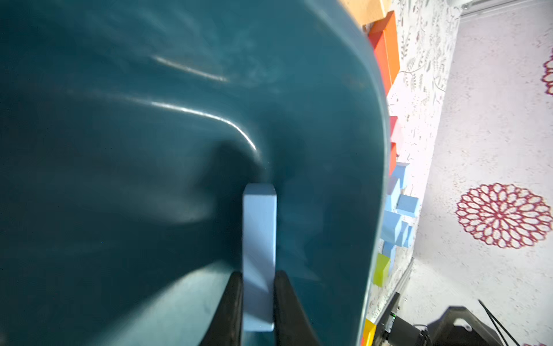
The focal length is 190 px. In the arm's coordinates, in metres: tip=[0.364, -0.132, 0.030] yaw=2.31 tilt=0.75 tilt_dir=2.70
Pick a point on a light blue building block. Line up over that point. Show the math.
Light blue building block: at (392, 203)
Going straight down, the gripper lands at: (240, 259)
Error right in the image ≈ 0.243 m
Error up in the image ≈ -0.028 m, after correcting for the viewing angle (in raw pixels, the point is above the landing spot)
Image right, in the arm's axes = (cos(yaw), sin(yaw)) = (cos(2.31), sin(2.31)) = (-0.674, 0.739)
Image up, in the arm's axes = (-sin(yaw), cos(yaw)) = (-0.739, -0.674)
Move = error right · image right + error up · image up = 0.243 · (-0.674, 0.739) + (-0.028) · (-0.739, -0.674) = (-0.143, 0.198) m
Goal = tip + move = (0.364, -0.132) + (-0.143, 0.198) = (0.221, 0.066) m
Length of the move = √((-0.143)² + 0.198²) = 0.244 m
Lined up before moving (within 0.02 m)? 0.244 ≥ 0.02, so no
